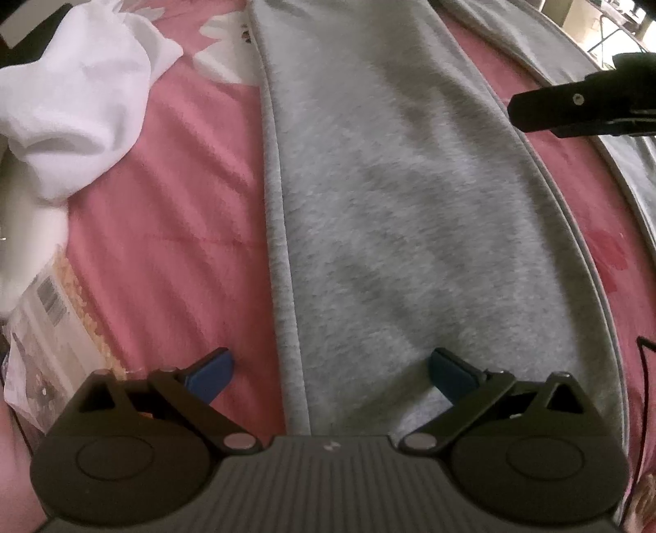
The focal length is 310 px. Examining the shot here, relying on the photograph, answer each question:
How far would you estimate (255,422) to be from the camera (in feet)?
0.48

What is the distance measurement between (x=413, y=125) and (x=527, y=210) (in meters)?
0.09

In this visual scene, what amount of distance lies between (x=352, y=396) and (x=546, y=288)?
0.387 feet

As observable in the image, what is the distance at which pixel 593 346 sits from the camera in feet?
0.41

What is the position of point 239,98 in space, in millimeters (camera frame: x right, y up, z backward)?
(-71, 135, -191)

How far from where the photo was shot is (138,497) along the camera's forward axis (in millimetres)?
34

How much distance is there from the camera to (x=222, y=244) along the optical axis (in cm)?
16.6

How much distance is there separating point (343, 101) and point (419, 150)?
0.204ft

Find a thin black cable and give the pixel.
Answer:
(645, 369)

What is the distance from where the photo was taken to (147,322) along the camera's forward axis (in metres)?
0.16

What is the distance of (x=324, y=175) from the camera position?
0.528 feet

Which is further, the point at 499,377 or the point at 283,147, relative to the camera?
the point at 283,147

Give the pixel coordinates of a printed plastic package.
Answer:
(49, 320)

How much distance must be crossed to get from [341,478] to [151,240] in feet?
0.59

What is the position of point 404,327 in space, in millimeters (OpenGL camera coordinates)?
(32, -22, -139)

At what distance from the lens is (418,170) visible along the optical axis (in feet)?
0.53

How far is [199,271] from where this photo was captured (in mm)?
163

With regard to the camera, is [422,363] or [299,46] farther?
[299,46]
